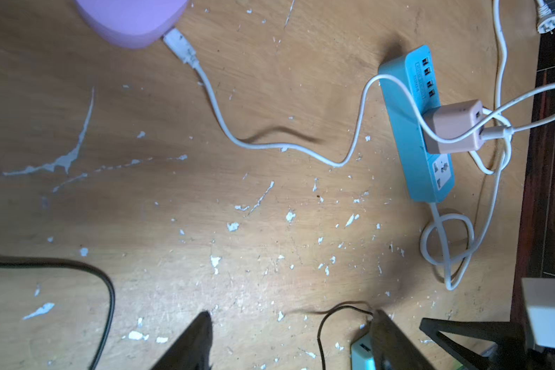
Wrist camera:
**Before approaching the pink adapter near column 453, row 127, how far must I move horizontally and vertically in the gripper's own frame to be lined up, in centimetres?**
15.5 centimetres right / 3.6 centimetres up

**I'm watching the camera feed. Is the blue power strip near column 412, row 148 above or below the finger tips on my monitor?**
above

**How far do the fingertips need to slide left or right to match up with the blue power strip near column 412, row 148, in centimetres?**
13.8 centimetres right

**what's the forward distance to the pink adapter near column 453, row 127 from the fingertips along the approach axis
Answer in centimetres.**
15.8 centimetres

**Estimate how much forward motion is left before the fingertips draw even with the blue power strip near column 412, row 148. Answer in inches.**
7.4 inches

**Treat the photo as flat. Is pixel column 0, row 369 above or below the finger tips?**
below

